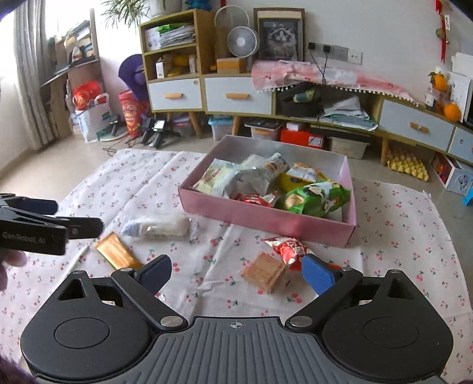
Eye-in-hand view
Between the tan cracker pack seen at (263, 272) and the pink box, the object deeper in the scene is the pink box.
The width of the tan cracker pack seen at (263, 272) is 3.6 centimeters.
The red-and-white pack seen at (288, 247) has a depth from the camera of 25.7 centimeters.
